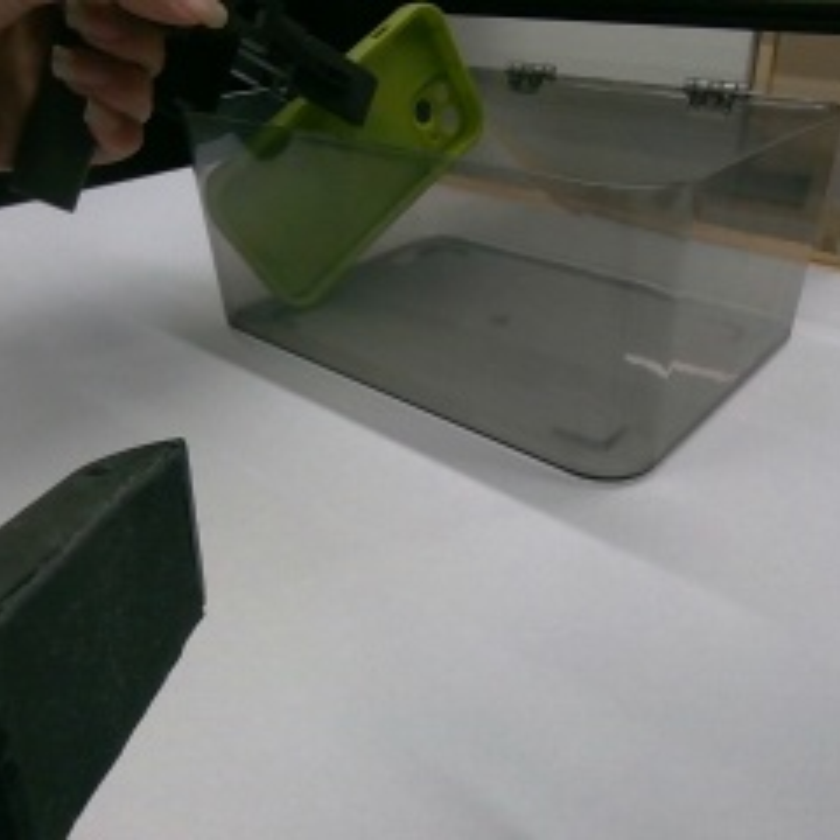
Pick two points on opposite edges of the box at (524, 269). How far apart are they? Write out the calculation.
True span ≈ 25.2 cm
Edges: (212, 235), (797, 300)
Span in the image = √((797 - 212)² + (300 - 235)²) = 589 px
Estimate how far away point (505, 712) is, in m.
0.180
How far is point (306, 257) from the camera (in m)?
0.301
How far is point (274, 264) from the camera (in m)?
0.315
